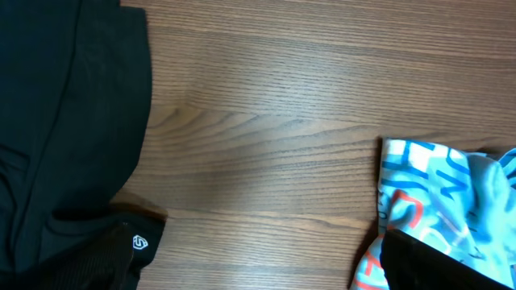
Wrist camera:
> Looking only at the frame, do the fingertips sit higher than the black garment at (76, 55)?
No.
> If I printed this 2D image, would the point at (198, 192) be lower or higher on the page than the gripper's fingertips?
The point at (198, 192) is higher in the 2D image.
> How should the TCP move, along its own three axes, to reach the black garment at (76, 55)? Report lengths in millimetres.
Approximately 198 mm to the left, 37 mm up and 224 mm forward.
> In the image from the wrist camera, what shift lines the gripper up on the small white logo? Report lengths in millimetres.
Move 140 mm to the left and 169 mm down to align with the small white logo.
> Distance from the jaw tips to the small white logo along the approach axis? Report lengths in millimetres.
154 mm ahead.
